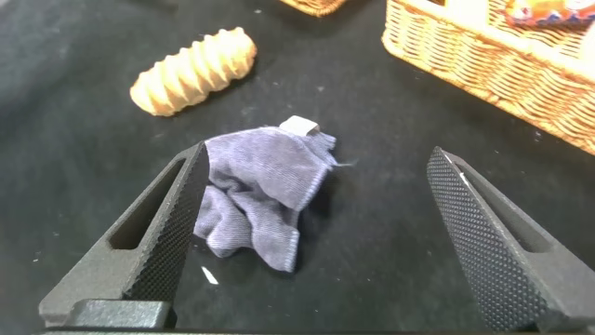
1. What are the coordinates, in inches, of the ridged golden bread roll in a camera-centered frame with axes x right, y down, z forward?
(-4.2, -4.1, 12.7)
